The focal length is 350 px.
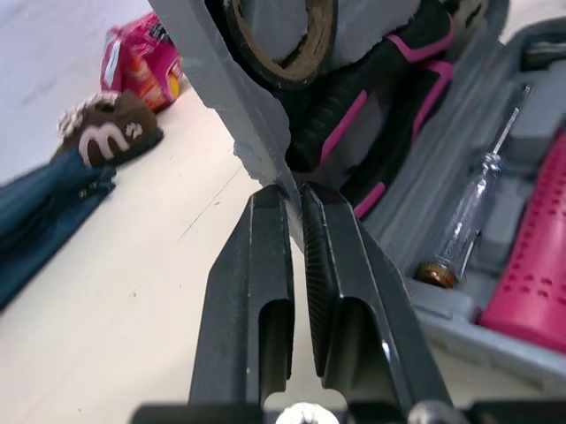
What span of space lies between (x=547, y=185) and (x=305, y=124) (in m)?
0.103

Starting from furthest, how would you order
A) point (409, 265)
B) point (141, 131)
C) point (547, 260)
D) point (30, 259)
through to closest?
point (141, 131)
point (30, 259)
point (409, 265)
point (547, 260)

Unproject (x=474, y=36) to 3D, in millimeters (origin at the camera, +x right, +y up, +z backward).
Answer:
(94, 87, -166)

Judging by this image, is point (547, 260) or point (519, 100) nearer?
point (547, 260)

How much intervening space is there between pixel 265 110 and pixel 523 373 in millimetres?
105

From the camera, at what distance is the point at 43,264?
34.2 cm

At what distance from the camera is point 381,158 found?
0.139 metres

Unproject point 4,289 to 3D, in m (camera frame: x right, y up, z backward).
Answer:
(-0.255, -0.070, -0.310)

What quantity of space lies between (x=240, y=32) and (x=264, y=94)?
0.016 meters

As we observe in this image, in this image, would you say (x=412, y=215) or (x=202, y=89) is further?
(x=412, y=215)

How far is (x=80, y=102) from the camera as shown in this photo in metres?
0.520

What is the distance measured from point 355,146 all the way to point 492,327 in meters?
0.078

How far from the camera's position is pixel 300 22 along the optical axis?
9.8cm

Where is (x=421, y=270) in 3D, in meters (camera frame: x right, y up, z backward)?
(0.054, -0.023, -0.133)

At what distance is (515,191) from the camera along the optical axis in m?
0.143

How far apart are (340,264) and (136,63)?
0.589 metres

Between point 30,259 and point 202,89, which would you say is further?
point 30,259

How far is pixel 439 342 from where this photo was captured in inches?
4.53

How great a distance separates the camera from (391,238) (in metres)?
0.137

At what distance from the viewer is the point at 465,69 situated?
0.166 meters

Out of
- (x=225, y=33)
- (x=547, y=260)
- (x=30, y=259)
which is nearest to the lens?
(x=225, y=33)

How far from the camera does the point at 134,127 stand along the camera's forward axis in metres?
0.449

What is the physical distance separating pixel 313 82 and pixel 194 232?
19.1 cm
